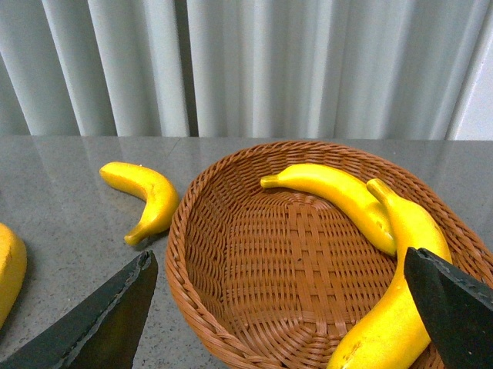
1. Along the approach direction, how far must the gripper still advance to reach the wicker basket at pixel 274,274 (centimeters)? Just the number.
13.4
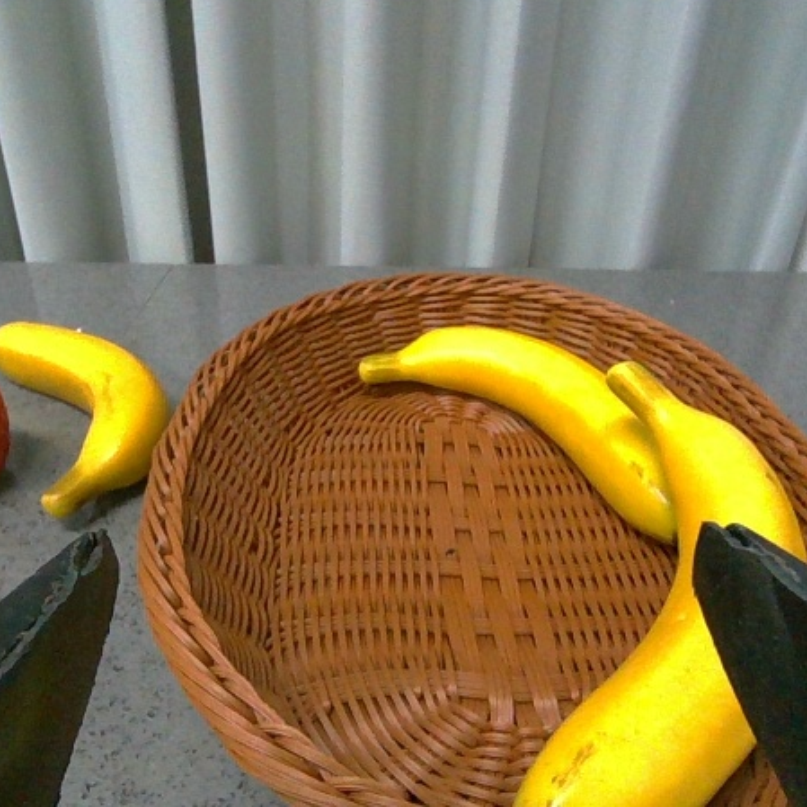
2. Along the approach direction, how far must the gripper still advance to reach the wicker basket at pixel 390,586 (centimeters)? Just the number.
13.3
